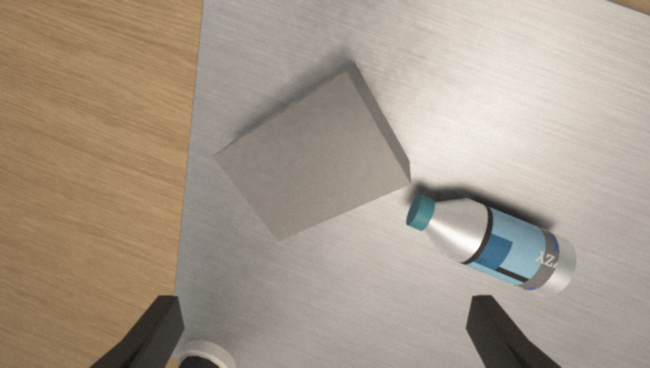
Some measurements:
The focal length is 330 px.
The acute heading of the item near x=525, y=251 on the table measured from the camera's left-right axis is 19 deg.
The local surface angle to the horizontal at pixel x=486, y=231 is 40 deg.
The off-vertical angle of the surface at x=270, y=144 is 90 deg.
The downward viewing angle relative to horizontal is 60 deg.
